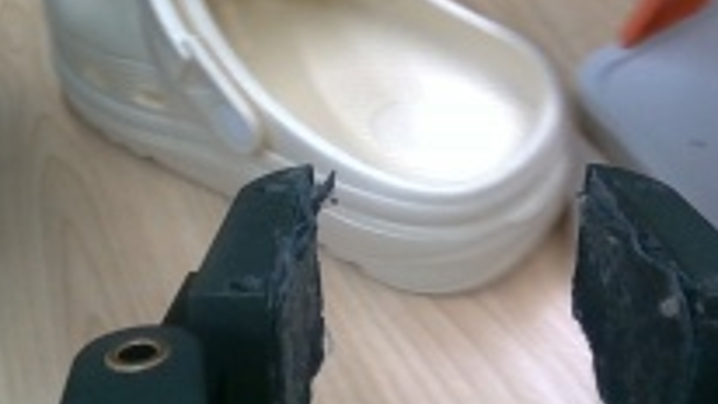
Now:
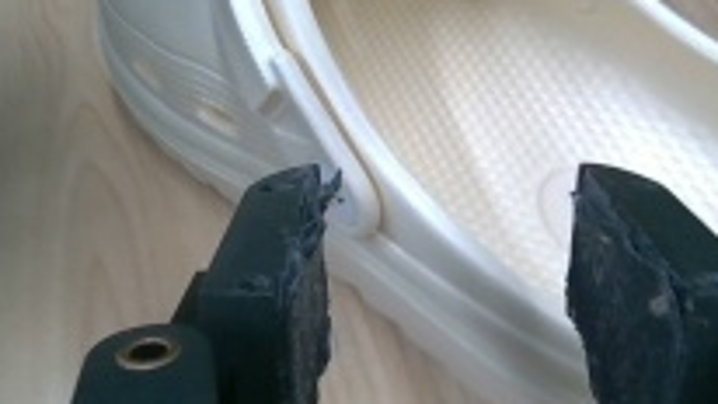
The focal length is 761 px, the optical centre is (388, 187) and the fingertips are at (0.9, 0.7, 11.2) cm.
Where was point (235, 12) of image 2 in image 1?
[156, 12]
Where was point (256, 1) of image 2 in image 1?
[171, 6]
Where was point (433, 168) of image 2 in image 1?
[304, 109]
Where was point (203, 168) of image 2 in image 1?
[143, 143]
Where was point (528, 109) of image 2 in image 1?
[364, 74]
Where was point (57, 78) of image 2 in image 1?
[17, 100]
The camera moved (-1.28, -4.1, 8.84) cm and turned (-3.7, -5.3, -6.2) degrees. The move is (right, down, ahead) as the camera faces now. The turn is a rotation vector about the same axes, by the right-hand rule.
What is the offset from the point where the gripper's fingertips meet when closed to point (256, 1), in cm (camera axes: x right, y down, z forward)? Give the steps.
Match in image 1: (171, 6)
Lens distortion: small
Corrected for the turn = (171, 6) rotated by (3.7, 5.3, 6.2) degrees = (265, -61)
Parallax in y = -61 − 1 = -62 px
Pixels from centre = -61 − 187 = -248 px
Depth = (focal length × move down − pixels from centre × move ahead) ÷ parallax = (761 × (-4.1) − (-248) × 8.84) ÷ (-62) = (-3120.1 − (-2192.32)) ÷ (-62) = -927.78 ÷ (-62) = 15.0 cm
Right of the camera = (x − centre x) × depth ÷ focal length = (256 − 388) × 15.0 ÷ 761 = -2.6 cm
Down from the camera = (y − centre y) × depth ÷ focal length = (1 − 187) × 15.0 ÷ 761 = -3.7 cm
Offset = (right, down, depth) − fingertips = (-2.6, -3.7, 15.0) − (0.9, 0.7, 11.2) = (-3.5, -4.4, 3.8) cm
Would closing now pinch that exact spot? no
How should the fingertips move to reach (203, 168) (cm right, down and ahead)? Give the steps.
Match in image 1: (143, 143)
Lens distortion: small
Corrected for the turn = (143, 143) rotated by (3.7, 5.3, 6.2) degrees = (226, 73)
Parallax in y = 73 − 168 = -95 px
Pixels from centre = 73 − 187 = -114 px
Depth = (focal length × move down − pixels from centre × move ahead) ÷ parallax = (761 × (-4.1) − (-114) × 8.84) ÷ (-95) = (-3120.1 − (-1007.76)) ÷ (-95) = -2112.34 ÷ (-95) = 22.2 cm
Right of the camera = (x − centre x) × depth ÷ focal length = (203 − 388) × 22.2 ÷ 761 = -5.4 cm
Down from the camera = (y − centre y) × depth ÷ focal length = (168 − 187) × 22.2 ÷ 761 = -0.6 cm
Offset = (right, down, depth) − fingertips = (-5.4, -0.6, 22.2) − (0.9, 0.7, 11.2) = (-6.3, -1.3, 11.0) cm
Would closing now pinch that exact spot? no
